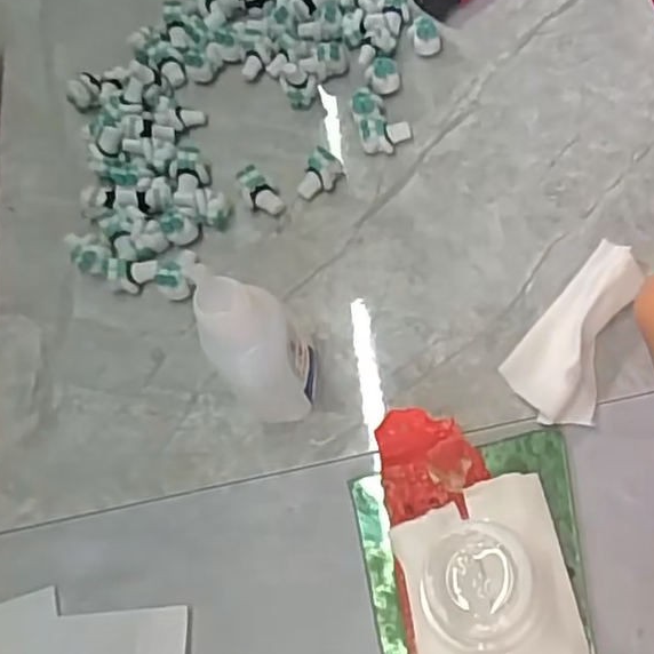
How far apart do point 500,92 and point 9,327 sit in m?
0.205

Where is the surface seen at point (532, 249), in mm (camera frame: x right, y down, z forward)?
(73, -27, 252)

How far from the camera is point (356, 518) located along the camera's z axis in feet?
0.761

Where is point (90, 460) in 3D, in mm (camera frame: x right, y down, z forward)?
(-76, 44, 262)

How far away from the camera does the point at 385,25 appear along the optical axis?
0.295m

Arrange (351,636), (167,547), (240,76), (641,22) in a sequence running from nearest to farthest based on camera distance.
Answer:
(351,636)
(167,547)
(641,22)
(240,76)

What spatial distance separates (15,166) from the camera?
0.324 m

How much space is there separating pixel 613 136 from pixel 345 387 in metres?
0.137

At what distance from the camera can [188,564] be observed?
239 millimetres

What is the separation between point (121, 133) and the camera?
0.300 meters

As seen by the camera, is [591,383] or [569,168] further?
[569,168]

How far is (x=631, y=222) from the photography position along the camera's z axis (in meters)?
0.248

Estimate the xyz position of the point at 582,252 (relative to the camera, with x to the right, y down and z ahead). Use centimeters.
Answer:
(9.1, -2.7, 24.9)

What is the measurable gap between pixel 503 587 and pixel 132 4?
0.978 feet

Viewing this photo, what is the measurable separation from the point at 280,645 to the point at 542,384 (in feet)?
0.361

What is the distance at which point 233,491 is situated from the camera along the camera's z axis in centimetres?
24.6

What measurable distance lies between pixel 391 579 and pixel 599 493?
68 mm

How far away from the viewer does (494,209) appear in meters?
0.263

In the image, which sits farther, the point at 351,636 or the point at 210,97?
the point at 210,97

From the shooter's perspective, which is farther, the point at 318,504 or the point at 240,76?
the point at 240,76

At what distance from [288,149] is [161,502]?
0.140m

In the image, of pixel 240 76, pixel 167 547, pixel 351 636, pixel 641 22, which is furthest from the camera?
pixel 240 76

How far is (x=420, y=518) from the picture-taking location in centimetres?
22.0
